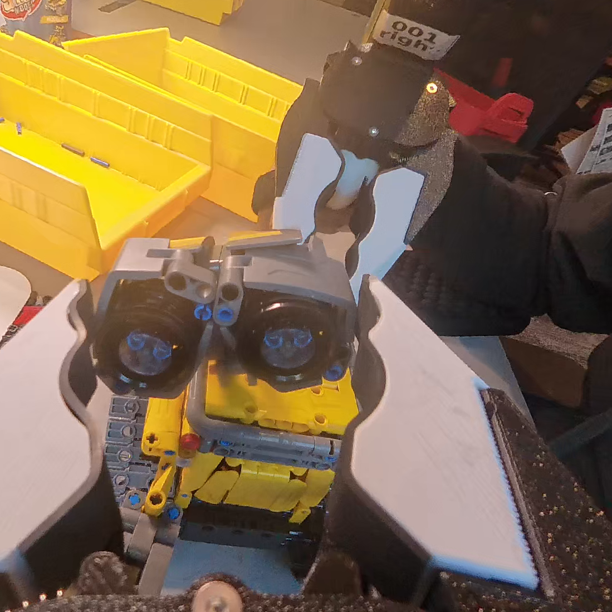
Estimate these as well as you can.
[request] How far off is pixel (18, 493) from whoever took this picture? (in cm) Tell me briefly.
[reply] Roughly 6.1 cm from the viewpoint.
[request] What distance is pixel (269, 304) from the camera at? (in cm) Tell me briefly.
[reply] Maybe 12.8 cm.
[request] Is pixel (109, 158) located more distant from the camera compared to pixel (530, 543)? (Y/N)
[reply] Y
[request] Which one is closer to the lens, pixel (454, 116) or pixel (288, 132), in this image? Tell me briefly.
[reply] Looks like pixel (288, 132).
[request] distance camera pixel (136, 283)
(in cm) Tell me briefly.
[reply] 12.4 cm from the camera.
